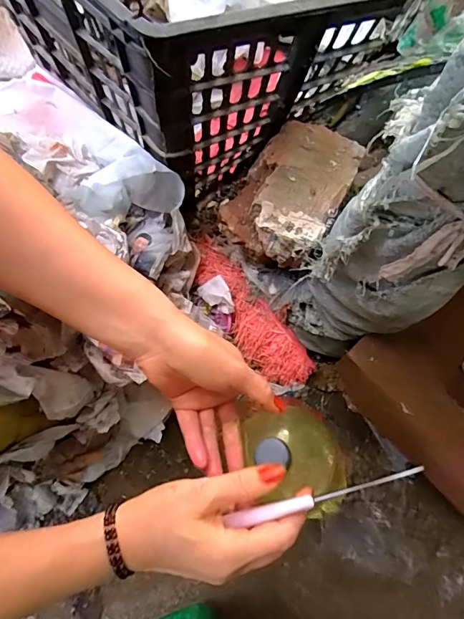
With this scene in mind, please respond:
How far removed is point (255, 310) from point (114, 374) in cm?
23.2

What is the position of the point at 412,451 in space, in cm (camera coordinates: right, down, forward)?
(22.0, 17.3, 50.8)

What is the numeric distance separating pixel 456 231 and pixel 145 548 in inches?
12.28

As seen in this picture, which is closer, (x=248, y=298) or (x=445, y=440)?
(x=445, y=440)

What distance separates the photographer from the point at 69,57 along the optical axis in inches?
21.78

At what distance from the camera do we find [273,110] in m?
0.543

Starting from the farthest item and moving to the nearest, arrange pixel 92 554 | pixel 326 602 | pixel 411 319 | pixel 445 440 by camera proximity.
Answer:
pixel 326 602, pixel 445 440, pixel 411 319, pixel 92 554

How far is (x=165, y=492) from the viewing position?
1.046 ft

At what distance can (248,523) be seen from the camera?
320 millimetres

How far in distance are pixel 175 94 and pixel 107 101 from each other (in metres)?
0.174

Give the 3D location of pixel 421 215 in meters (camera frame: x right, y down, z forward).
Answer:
(0.139, -0.069, 0.307)

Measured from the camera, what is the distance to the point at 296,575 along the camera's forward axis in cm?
58.3

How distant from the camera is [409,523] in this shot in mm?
604

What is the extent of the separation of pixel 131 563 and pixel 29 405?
0.312m

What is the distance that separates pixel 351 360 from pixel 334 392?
15.1cm

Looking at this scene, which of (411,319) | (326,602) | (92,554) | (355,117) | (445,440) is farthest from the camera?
(355,117)

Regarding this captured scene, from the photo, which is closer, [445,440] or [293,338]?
[445,440]

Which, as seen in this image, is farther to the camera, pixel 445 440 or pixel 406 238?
pixel 445 440

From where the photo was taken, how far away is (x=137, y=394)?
0.603 meters

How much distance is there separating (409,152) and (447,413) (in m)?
0.368

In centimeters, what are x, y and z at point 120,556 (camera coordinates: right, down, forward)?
(-8.1, 18.0, 30.4)

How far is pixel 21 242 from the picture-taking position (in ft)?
1.021

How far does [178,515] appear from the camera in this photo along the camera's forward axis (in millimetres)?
306
